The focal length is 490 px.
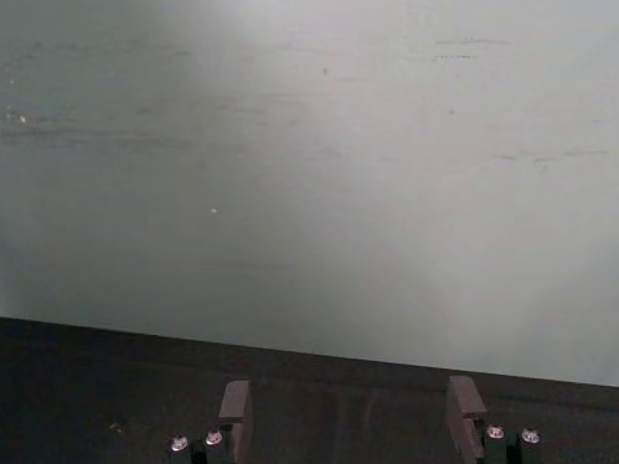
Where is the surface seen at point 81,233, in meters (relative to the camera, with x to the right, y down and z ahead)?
(-0.381, 0.003, 0.817)

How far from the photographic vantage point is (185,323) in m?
0.833

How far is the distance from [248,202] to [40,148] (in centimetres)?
35.6

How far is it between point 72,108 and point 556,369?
829mm

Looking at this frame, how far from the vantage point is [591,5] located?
552mm

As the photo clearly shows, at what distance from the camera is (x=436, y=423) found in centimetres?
37.4

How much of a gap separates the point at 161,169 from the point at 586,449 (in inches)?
24.79

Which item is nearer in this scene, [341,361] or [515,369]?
[341,361]

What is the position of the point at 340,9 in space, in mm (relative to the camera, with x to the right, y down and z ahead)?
(40, -285, 614)

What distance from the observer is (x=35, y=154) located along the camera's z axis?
786mm

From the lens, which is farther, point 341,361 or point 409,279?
point 409,279

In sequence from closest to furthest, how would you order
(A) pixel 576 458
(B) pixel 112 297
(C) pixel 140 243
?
(A) pixel 576 458, (C) pixel 140 243, (B) pixel 112 297

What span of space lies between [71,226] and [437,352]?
62.8 centimetres

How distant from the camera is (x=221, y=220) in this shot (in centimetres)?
75.1

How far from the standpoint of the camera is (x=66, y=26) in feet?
2.307

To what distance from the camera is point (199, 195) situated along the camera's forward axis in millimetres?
744

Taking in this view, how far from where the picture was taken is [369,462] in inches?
13.59

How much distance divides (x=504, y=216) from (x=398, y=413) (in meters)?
0.376

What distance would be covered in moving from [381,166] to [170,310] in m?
0.432

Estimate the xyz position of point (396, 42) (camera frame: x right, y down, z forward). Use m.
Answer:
(0.111, -0.241, 0.612)

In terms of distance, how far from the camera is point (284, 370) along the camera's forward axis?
426mm

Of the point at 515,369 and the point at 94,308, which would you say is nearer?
the point at 515,369

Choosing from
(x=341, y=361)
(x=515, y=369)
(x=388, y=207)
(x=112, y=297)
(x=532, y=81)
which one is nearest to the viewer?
(x=341, y=361)
